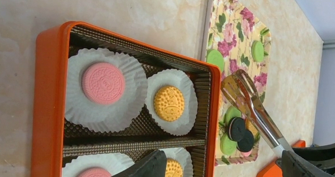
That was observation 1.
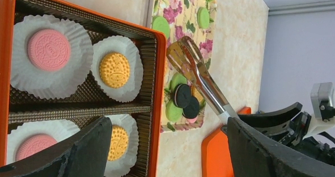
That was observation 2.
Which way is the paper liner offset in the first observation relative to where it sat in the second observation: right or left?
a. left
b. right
b.
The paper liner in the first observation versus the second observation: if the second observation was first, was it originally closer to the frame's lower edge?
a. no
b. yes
a.
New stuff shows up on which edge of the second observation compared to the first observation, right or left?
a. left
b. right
b.
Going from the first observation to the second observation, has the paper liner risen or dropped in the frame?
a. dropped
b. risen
b.
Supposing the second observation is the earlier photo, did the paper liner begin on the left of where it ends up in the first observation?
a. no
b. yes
b.
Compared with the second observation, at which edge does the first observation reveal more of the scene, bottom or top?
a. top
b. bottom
a.
